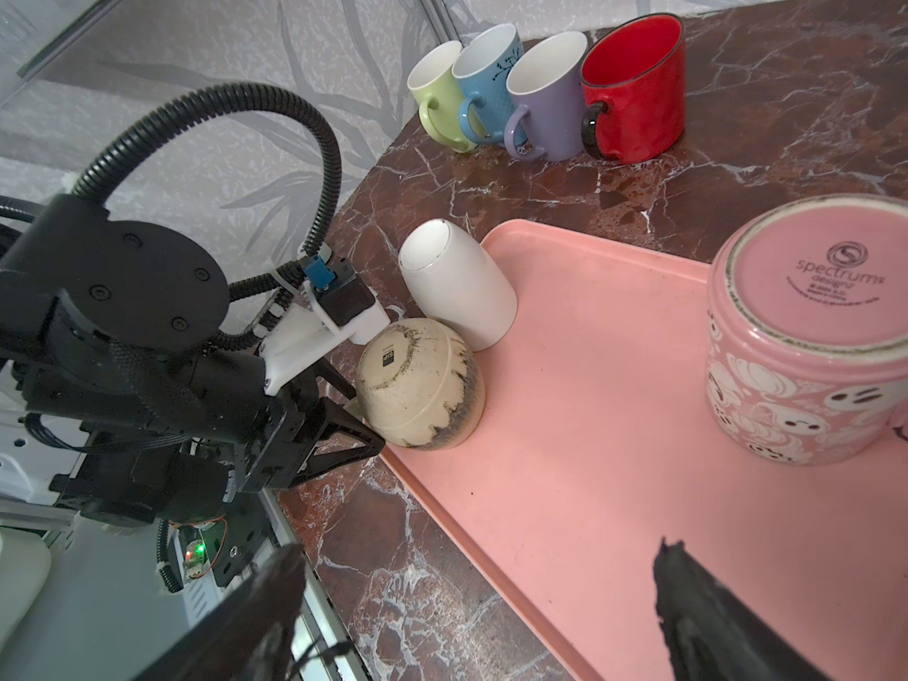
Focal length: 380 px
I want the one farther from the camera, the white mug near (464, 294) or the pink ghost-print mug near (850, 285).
the white mug
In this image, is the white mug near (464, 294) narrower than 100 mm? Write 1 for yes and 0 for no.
1
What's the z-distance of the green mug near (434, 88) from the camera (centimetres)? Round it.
47 cm
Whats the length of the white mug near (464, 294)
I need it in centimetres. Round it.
12 cm
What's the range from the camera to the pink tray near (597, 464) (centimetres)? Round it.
27 cm
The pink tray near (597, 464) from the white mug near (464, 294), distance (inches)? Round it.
6 in
